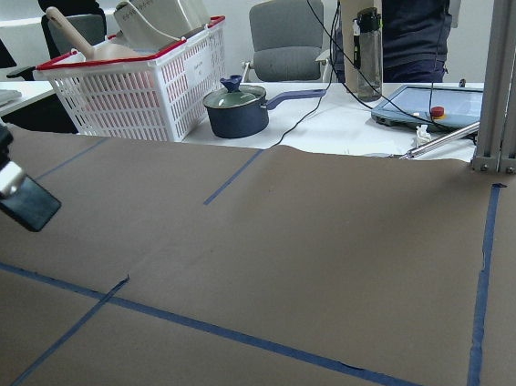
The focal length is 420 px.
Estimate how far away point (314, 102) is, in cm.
123.5
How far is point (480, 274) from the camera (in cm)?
45.0
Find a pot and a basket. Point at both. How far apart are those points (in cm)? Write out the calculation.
Pot: at (239, 108), depth ≈ 105.2 cm
Basket: at (148, 97), depth ≈ 101.8 cm
Offset in the image plane ≈ 21.7 cm
Depth offset = 105.2 - 101.8 = 3.4 cm
Straight-line distance = √(offset in the image plane² + depth offset²) = √(21.7² + 3.4²) = 22.0 cm
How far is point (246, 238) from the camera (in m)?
0.563
